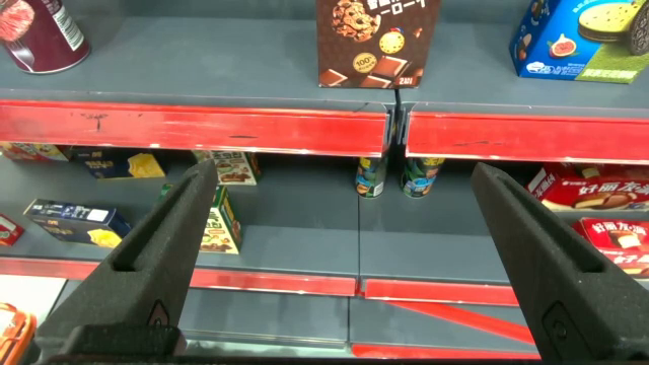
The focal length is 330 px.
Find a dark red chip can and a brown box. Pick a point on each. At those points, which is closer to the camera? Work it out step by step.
Dark red chip can: pixel (46, 45), depth ≈ 29.9 cm
Brown box: pixel (375, 31), depth ≈ 27.2 cm
Depths: 27.2 < 29.9
Closer to the camera: brown box
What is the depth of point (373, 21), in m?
0.266
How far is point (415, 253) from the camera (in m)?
0.576
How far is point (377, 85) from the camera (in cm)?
30.6
